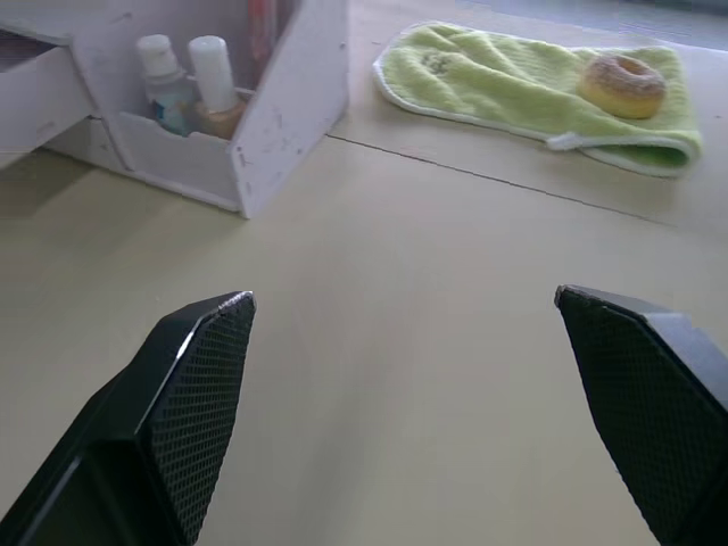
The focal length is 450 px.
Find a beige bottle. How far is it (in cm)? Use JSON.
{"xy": [221, 108], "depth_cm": 31.8}
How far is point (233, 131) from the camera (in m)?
0.327
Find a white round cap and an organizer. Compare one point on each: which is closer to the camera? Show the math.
White round cap: pixel (208, 50), depth ≈ 29.1 cm
Organizer: pixel (297, 97), depth ≈ 35.6 cm
Compare the depths: 29.1 < 35.6
Answer: white round cap
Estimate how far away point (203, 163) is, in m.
0.326
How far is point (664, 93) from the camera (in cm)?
41.9
